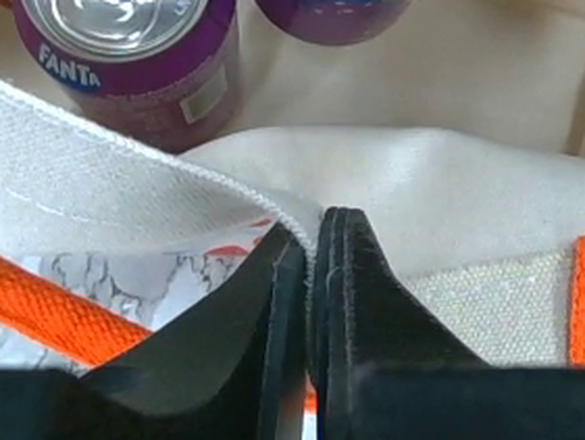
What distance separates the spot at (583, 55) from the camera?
The depth is 34.4cm.

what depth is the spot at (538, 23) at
Its depth is about 34.6cm.

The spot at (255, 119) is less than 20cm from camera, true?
nope

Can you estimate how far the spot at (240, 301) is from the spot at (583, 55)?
Somewhere around 29.0cm.

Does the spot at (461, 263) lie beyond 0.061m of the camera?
yep

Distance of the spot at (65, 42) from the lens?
The depth is 22.8cm.

